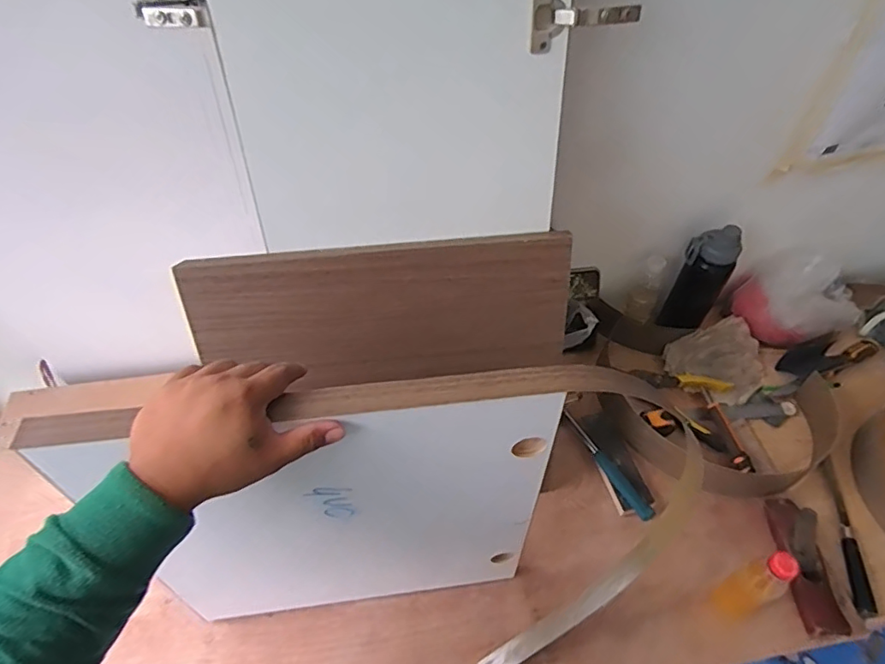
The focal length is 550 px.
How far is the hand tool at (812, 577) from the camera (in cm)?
80.5
